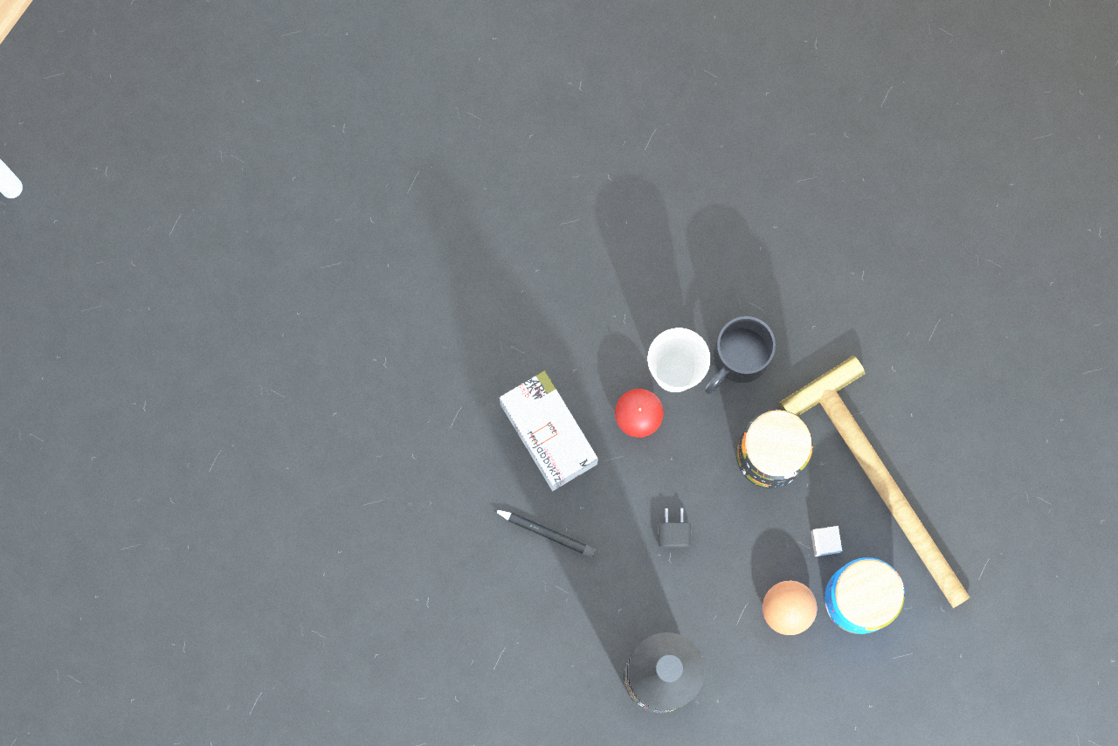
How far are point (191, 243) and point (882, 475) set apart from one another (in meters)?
0.915

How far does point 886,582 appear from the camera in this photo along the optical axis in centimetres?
327.2

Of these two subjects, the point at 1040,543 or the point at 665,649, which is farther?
the point at 1040,543

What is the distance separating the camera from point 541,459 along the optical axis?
3.335m

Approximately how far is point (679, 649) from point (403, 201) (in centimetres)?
71.7

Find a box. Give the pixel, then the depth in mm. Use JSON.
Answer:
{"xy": [548, 431], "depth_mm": 3340}

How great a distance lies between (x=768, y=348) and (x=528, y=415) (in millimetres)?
318

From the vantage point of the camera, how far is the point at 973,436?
3.410m

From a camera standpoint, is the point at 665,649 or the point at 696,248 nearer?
the point at 665,649

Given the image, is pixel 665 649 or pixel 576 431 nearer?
pixel 665 649

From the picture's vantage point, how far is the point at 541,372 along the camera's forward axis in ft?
10.993

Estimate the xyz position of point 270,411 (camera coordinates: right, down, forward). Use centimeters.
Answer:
(-36.1, 4.9, 341.4)

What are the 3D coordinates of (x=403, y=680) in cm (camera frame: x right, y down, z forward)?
(-19.2, 37.9, 336.6)

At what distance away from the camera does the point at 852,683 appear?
132.53 inches

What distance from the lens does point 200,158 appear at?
11.352 feet

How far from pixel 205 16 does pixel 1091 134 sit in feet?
3.735

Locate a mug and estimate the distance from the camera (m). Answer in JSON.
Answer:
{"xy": [742, 351], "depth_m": 3.421}

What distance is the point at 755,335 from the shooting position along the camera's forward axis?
342.4cm

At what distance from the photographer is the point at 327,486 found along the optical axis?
11.156ft
